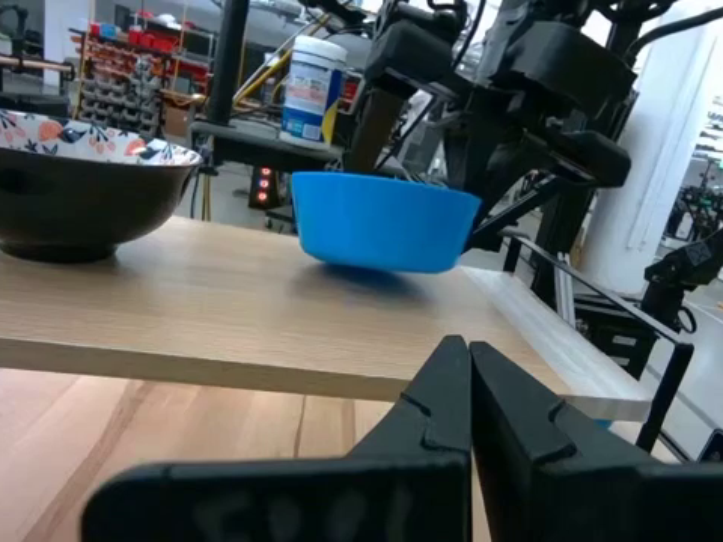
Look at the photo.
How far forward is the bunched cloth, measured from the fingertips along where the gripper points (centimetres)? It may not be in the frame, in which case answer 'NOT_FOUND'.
NOT_FOUND
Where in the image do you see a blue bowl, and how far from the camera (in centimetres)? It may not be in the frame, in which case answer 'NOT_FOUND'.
(384, 223), 26.1 cm
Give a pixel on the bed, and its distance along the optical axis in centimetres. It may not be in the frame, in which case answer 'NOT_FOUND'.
NOT_FOUND
